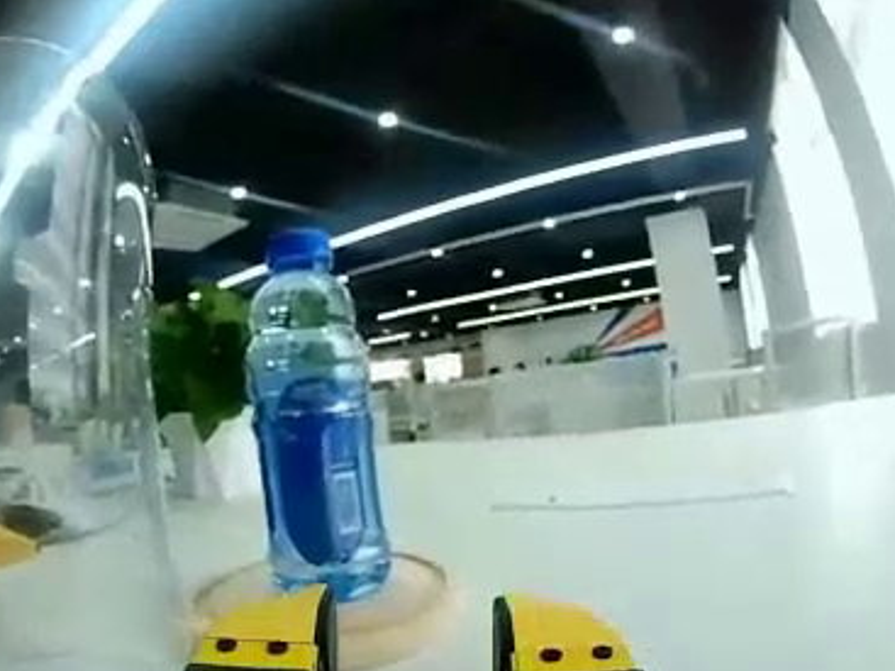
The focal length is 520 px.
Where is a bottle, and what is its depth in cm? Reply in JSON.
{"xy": [308, 364], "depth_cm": 25.7}
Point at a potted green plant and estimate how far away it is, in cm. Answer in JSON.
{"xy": [198, 335], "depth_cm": 63.8}
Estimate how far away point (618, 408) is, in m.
1.103
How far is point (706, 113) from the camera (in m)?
3.420
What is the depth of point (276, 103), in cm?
300.2
